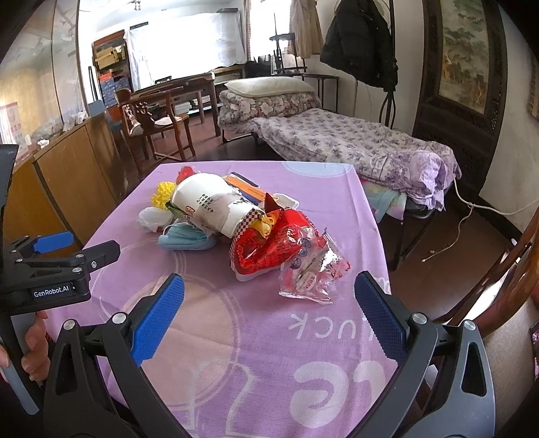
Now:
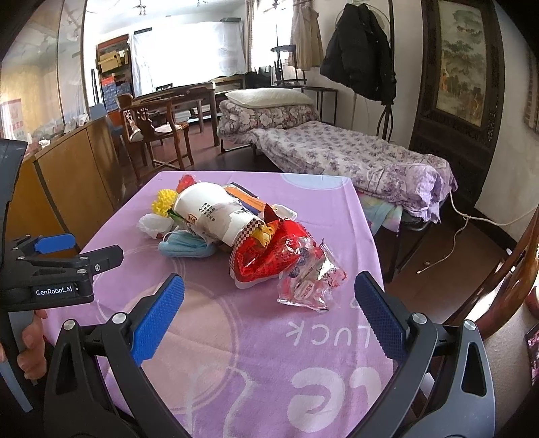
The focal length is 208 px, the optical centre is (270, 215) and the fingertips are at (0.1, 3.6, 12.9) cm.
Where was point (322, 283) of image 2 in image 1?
[325, 274]
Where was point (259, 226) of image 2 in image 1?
[259, 217]
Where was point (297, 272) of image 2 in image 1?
[299, 264]
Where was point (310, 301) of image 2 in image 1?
[312, 292]
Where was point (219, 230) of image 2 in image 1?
[217, 222]
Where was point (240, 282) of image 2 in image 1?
[241, 274]
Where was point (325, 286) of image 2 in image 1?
[328, 277]
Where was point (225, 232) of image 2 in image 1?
[224, 224]
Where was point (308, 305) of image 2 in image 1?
[310, 297]
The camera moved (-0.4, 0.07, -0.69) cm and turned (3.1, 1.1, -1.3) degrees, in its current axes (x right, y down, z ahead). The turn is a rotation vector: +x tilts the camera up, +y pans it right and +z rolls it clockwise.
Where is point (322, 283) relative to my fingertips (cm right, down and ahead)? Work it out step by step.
Match in image 1: (325, 274)
Lens distortion: small
Without the rotation = (325, 274) rotated by (-3.1, -1.1, 1.3) degrees = (320, 287)
Shift in y = 287 - 283 = 4 px, too small to triangulate
Depth by eye ≈ 18.2 cm
Right of the camera ≈ 4.8 cm
Down from the camera ≈ 6.3 cm
From the fingertips = (right, down, depth) - fingertips = (4.8, 6.3, 18.2) - (0.1, 3.6, 12.9) = (4.7, 2.7, 5.3) cm
Between the fingers? no
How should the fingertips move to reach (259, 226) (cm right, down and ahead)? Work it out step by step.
Match in image 1: (259, 217)
Lens distortion: small
Without the rotation = (259, 217) rotated by (-3.1, -1.1, 1.3) degrees = (255, 228)
Shift in x = 255 - 259 = -4 px, too small to triangulate
Depth by eye ≈ 19.2 cm
Right of the camera = (x - centre x) * depth / focal length = (259 - 270) * 19.2 / 208 = -1.0 cm
Down from the camera = (y - centre y) * depth / focal length = (226 - 215) * 19.2 / 208 = 1.0 cm
From the fingertips = (right, down, depth) - fingertips = (-1.0, 1.0, 19.2) - (0.1, 3.6, 12.9) = (-1.1, -2.6, 6.3) cm
Between the fingers? no
